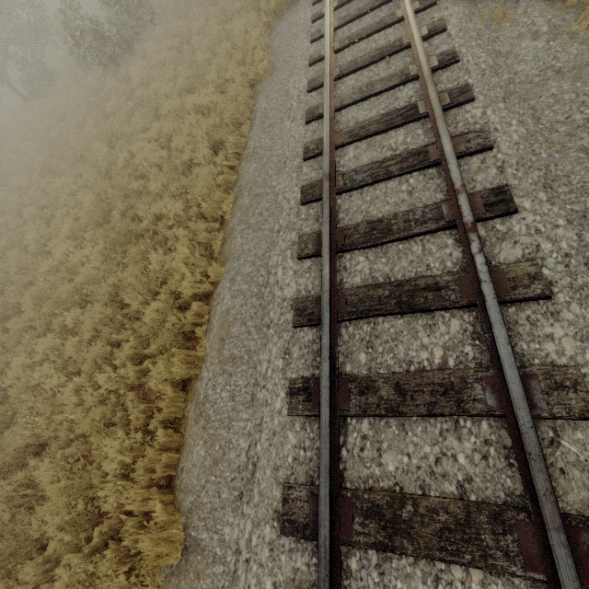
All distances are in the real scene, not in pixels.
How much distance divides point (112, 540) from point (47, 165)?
15.3 m

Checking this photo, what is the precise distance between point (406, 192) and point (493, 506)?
3.28 metres

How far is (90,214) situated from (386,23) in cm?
840

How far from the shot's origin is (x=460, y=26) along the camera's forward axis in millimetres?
4797

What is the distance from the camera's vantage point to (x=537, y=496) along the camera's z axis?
195cm

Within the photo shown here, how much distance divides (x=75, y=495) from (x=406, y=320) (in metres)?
5.17

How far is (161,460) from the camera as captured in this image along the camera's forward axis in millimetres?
4070

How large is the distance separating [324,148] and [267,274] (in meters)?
2.12

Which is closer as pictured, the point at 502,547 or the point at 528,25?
the point at 502,547

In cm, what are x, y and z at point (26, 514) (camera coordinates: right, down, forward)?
(-406, 334, 446)

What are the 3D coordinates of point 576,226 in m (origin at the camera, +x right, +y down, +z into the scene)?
(2.72, -0.65, 2.84)

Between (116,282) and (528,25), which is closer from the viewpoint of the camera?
(528,25)

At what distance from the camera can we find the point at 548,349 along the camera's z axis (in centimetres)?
245

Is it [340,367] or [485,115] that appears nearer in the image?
[340,367]

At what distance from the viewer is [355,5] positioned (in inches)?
263

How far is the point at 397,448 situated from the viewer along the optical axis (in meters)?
2.60

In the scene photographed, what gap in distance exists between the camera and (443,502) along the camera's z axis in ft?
7.45

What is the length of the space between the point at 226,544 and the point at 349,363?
7.22 feet

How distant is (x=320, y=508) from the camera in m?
2.44

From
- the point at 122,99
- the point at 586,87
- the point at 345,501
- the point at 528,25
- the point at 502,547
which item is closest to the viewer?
the point at 502,547

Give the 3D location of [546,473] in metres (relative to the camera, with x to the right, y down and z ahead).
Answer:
(1.69, 1.20, 1.98)

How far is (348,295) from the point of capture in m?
3.41

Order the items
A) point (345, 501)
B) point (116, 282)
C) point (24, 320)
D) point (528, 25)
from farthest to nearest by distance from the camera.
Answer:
point (24, 320) → point (116, 282) → point (528, 25) → point (345, 501)
